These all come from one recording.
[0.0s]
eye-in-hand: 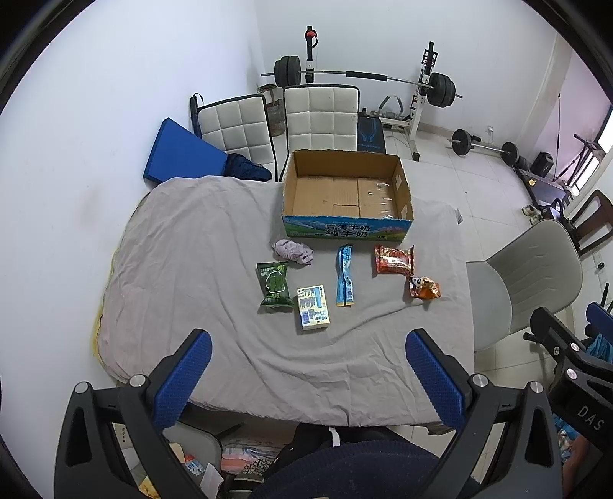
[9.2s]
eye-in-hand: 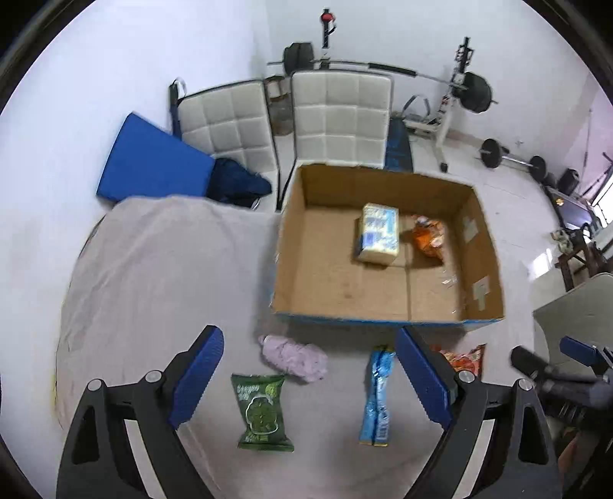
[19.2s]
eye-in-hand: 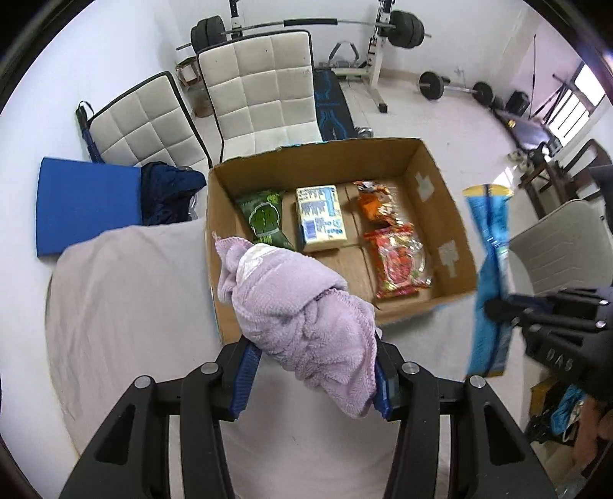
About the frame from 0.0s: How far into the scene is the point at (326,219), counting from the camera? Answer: 553 millimeters.
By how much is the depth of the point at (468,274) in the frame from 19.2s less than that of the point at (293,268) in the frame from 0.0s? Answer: 334 millimeters.
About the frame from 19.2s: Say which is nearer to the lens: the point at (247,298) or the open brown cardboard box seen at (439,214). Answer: The point at (247,298).
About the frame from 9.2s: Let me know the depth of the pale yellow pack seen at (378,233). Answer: 377 millimeters.
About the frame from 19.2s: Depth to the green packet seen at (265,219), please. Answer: 339 millimeters.
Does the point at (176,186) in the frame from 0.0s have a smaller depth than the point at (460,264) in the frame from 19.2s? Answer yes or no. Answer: No.
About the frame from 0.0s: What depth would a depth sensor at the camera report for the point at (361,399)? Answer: 444 millimeters.
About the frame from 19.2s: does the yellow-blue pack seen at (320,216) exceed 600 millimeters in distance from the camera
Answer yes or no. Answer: No.
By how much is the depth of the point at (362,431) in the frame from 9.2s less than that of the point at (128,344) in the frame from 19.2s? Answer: 41 millimeters.
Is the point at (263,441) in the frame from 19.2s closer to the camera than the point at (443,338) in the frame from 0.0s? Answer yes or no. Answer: Yes.
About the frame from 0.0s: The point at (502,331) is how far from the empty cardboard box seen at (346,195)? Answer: 876 millimeters.
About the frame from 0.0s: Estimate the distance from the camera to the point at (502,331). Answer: 723 millimeters.
